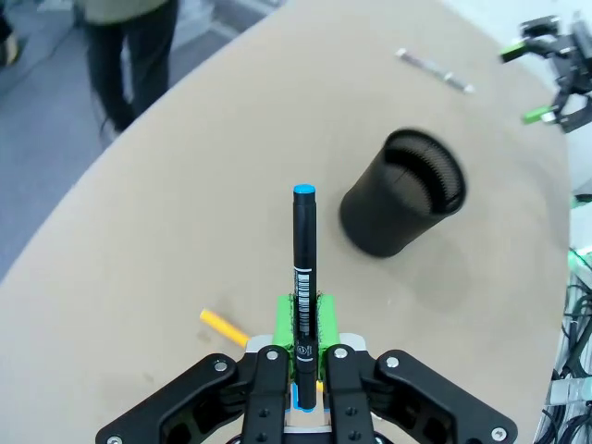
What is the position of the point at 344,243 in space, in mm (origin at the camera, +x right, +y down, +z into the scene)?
(47, 17, 317)

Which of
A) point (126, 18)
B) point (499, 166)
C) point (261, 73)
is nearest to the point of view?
point (261, 73)

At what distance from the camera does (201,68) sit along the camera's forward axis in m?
0.358

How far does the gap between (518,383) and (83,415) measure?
0.448 m

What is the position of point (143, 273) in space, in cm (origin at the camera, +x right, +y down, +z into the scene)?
(-13.0, 4.0, 26.6)

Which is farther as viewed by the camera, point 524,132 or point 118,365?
point 524,132

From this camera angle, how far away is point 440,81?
45.3cm

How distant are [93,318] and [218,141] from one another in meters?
0.208

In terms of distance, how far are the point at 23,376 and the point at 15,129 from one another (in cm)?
166.9

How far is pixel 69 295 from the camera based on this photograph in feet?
0.793

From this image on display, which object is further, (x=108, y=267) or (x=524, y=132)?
(x=524, y=132)

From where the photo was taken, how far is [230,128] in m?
0.337

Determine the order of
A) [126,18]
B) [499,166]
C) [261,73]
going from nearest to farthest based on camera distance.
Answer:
[261,73] < [499,166] < [126,18]

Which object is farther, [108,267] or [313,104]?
[313,104]

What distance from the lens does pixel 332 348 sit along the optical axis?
109 mm

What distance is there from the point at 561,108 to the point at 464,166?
15.4 cm

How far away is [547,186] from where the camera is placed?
0.436m

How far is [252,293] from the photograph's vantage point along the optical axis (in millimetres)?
281

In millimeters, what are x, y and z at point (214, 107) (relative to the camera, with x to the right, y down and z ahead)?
(-88, -129, 342)

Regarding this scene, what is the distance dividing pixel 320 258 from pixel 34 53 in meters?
2.234

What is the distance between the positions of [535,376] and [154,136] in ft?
1.707

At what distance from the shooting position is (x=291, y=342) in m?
0.116

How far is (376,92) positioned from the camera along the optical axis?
406 mm
